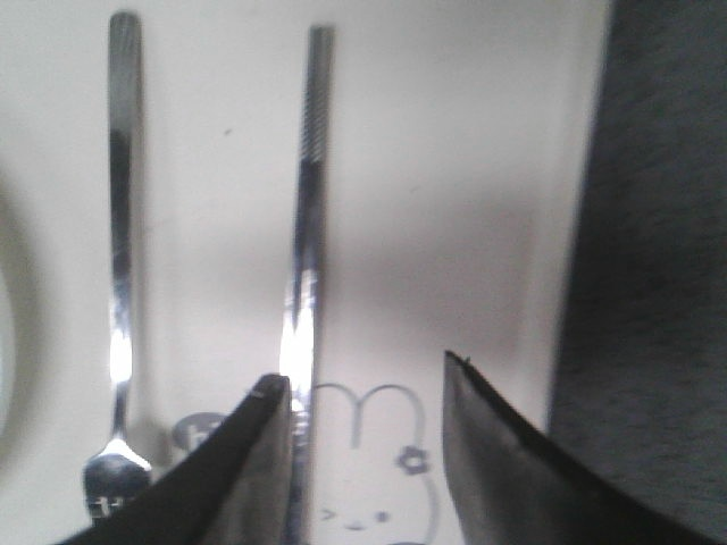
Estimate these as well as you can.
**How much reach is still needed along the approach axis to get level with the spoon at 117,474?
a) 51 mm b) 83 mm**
a

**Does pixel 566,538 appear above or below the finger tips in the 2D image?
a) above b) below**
b

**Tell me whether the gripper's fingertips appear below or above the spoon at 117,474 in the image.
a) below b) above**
b

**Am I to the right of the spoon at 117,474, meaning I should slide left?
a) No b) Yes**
b

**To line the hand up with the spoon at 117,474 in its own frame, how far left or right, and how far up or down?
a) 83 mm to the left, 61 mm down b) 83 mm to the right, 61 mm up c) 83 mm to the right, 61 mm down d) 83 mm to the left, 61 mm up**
a

